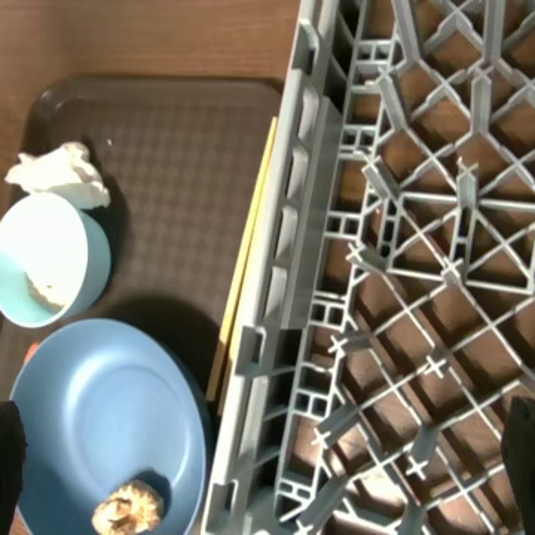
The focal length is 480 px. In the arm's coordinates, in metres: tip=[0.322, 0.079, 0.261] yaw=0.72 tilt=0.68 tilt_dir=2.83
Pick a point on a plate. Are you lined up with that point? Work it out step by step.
Plate: at (104, 399)
Spot straight below the gripper: (414, 364)
Offset right in the picture ≈ -0.268 m
Offset up in the picture ≈ -0.037 m
Picture right, in the arm's axes = (cos(yaw), sin(yaw)) = (cos(0.72), sin(0.72)) = (0.752, 0.659)
Picture up, in the arm's axes = (-sin(yaw), cos(yaw)) = (-0.659, 0.752)
Move = offset right × picture right + offset up × picture up = -0.268 × (0.752, 0.659) + (-0.037) × (-0.659, 0.752) = (-0.177, -0.204) m
Goal = tip + move = (0.322, 0.079) + (-0.177, -0.204) = (0.145, -0.125) m
Distance to move = √((-0.177)² + (-0.204)²) = 0.270 m
Lined up (within 0.02 m)? 0.270 ≥ 0.02, so no
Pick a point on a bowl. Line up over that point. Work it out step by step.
Bowl: at (49, 242)
Spot straight below the gripper: (414, 364)
Offset right in the picture ≈ -0.328 m
Offset up in the picture ≈ 0.107 m
Picture right, in the arm's axes = (cos(yaw), sin(yaw)) = (cos(0.72), sin(0.72)) = (0.752, 0.659)
Picture up, in the arm's axes = (-sin(yaw), cos(yaw)) = (-0.659, 0.752)
Move = offset right × picture right + offset up × picture up = -0.328 × (0.752, 0.659) + 0.107 × (-0.659, 0.752) = (-0.317, -0.136) m
Goal = tip + move = (0.322, 0.079) + (-0.317, -0.136) = (0.005, -0.057) m
Distance to move = √((-0.317)² + (-0.136)²) = 0.345 m
Already lined up (within 0.02 m)? 0.345 ≥ 0.02, so no
